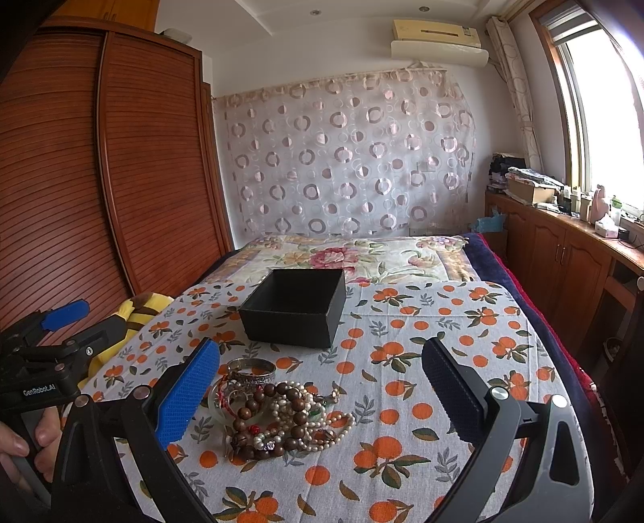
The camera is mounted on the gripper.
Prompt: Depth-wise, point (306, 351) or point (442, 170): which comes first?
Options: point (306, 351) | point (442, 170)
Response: point (306, 351)

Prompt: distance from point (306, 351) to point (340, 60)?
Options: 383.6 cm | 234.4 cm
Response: 234.4 cm

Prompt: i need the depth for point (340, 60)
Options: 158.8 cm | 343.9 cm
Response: 158.8 cm

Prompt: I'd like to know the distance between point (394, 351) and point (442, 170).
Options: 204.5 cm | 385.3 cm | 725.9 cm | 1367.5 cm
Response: 204.5 cm

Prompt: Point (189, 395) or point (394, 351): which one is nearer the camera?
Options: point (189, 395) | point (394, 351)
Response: point (189, 395)

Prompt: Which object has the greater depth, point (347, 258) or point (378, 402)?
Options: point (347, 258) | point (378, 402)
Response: point (347, 258)

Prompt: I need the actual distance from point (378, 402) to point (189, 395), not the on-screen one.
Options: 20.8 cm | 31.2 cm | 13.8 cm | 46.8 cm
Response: 20.8 cm

